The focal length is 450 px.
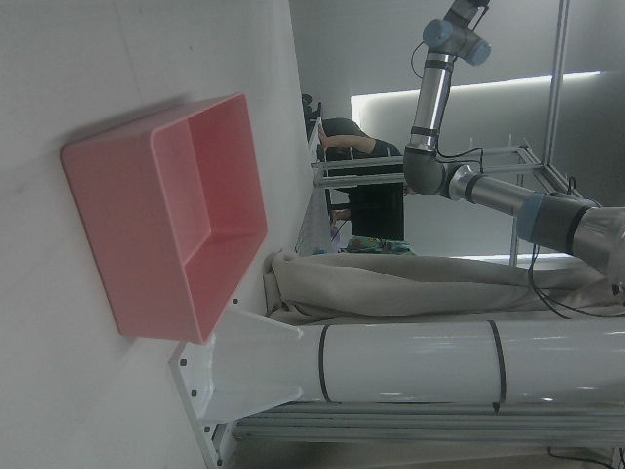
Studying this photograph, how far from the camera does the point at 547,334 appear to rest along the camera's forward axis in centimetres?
66.8

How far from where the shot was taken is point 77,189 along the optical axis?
452mm

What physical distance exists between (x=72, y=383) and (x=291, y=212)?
41.89 inches

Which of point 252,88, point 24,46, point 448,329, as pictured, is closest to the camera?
point 24,46

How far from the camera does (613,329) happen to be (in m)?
0.662

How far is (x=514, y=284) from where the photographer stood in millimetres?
1106

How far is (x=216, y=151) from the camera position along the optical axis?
0.737 metres

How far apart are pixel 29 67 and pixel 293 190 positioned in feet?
3.667

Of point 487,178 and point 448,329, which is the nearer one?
point 448,329

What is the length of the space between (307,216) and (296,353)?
1076mm

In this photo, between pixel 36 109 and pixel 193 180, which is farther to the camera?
pixel 193 180

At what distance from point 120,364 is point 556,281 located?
0.978 metres

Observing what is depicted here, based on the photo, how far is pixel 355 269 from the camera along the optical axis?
3.632 feet

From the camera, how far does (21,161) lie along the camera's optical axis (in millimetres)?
395

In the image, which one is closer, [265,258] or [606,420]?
[606,420]

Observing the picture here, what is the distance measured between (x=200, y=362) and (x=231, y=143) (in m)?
0.345

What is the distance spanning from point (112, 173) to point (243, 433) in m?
0.609

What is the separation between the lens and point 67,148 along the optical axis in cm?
44.0

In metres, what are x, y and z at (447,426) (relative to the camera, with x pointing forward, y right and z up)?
(0.796, 0.236, -0.334)

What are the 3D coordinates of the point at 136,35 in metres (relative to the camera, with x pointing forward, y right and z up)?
(0.593, -0.229, 0.260)

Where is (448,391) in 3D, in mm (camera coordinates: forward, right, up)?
(671, 201, -231)

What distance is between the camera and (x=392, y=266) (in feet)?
3.764

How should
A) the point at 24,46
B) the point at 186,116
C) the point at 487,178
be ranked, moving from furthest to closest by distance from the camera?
the point at 487,178 > the point at 186,116 > the point at 24,46
